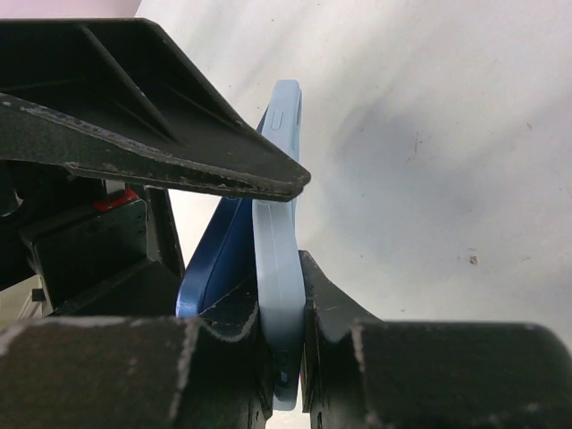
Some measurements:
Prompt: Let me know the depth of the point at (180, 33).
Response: 16.7 inches

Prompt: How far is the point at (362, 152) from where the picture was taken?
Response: 8.6 inches

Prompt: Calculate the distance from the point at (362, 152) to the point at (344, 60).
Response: 2.7 inches

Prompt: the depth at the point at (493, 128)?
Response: 6.6 inches

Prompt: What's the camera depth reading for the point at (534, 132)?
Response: 6.1 inches

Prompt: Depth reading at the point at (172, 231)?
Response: 15.5 inches

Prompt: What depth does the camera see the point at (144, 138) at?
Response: 3.6 inches

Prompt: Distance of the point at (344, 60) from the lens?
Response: 9.3 inches

